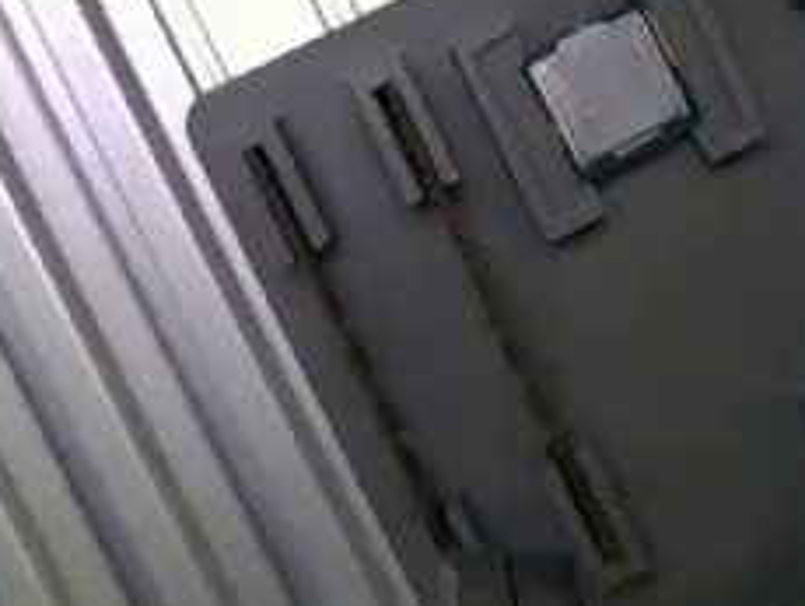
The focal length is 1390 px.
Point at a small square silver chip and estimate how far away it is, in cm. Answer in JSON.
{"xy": [610, 96], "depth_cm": 35.5}
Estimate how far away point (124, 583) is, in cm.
37.5
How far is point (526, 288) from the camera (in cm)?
36.7
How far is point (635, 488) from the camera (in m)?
0.369
